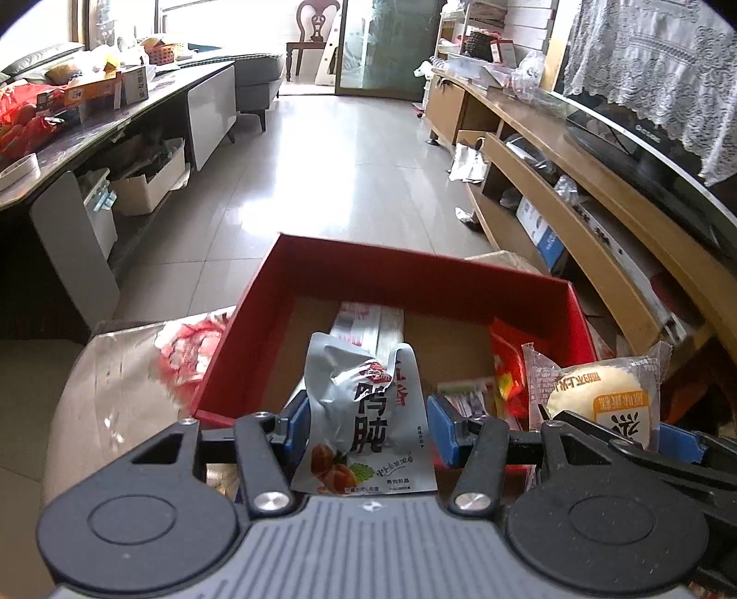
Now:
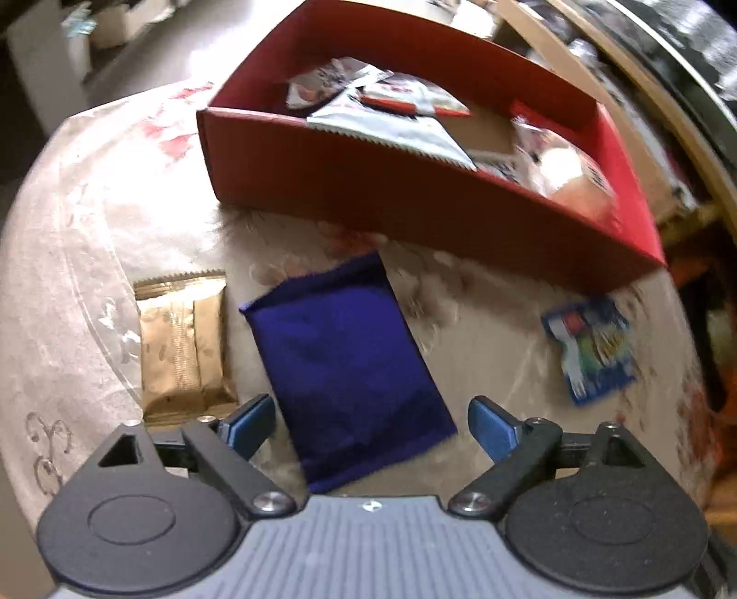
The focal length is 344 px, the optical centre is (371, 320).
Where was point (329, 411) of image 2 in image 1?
out of view
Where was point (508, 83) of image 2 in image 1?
[476, 292]
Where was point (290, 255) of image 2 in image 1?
hidden
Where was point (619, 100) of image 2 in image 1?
[604, 236]
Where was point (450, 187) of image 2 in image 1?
hidden
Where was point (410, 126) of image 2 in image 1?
hidden
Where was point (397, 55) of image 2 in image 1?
[370, 285]
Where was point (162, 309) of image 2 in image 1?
hidden
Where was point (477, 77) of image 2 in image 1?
[446, 293]
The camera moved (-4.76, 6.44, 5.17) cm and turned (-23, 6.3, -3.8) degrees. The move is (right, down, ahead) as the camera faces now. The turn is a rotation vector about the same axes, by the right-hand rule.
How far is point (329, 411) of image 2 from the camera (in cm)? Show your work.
Same point in image 1: out of view, so can't triangulate
Estimated depth ≈ 14.6 cm
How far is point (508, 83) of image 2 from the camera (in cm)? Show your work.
Same point in image 1: (476, 292)
Lens distortion: too large to triangulate
Estimated depth ≈ 22.1 cm
